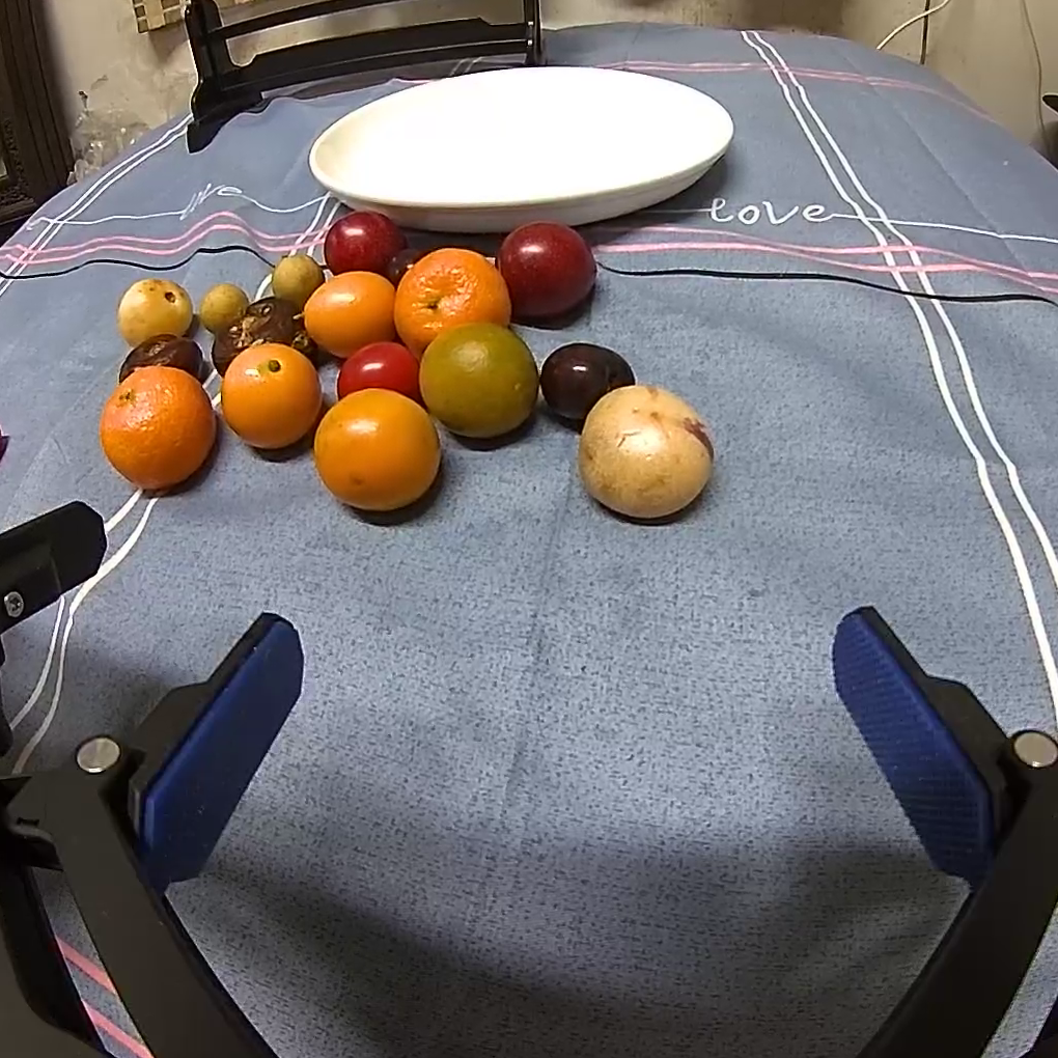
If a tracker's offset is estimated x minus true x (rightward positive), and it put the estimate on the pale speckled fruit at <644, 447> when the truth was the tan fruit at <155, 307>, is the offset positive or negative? positive
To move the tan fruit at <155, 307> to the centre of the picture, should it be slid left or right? right
